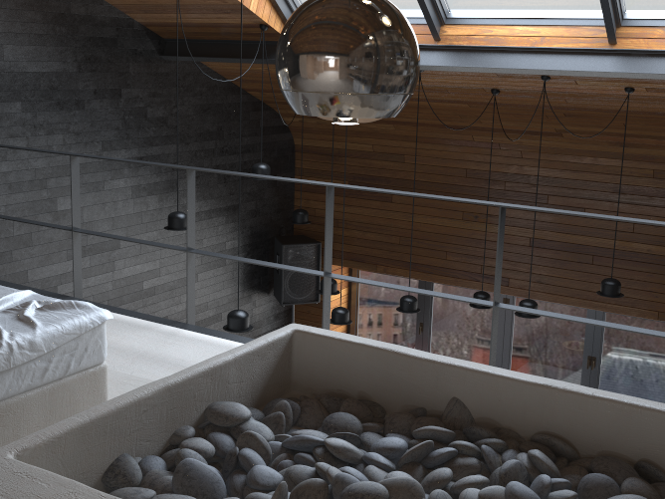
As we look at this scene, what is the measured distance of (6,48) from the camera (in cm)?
654

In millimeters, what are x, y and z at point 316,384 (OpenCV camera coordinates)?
(-59, 486, 3186)

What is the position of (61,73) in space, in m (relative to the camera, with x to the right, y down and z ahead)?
(-2.16, -1.41, 7.02)

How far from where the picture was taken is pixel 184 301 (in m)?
8.74

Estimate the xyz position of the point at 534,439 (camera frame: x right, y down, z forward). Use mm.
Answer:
(620, 584, 2729)

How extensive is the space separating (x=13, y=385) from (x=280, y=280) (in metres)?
6.76

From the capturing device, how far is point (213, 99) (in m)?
8.68

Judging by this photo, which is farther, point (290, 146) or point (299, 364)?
point (290, 146)

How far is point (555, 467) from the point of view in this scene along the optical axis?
252 cm

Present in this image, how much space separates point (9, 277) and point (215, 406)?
462 cm

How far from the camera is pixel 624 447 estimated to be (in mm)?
2624

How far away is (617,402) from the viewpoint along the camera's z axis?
261 cm

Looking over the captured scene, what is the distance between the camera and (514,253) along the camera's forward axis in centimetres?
889

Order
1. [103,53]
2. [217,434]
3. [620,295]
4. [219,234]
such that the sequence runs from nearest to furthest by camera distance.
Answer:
[217,434], [620,295], [103,53], [219,234]

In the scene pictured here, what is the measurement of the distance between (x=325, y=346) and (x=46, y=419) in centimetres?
98

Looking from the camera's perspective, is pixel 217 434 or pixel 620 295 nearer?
pixel 217 434

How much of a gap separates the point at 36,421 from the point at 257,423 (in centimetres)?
78

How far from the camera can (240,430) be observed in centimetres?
271

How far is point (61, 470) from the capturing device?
231 cm

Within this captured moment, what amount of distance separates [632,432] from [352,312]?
315 inches

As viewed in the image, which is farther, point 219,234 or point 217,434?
point 219,234

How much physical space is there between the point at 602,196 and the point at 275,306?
3.86m

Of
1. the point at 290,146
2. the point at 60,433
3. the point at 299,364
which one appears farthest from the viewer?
the point at 290,146
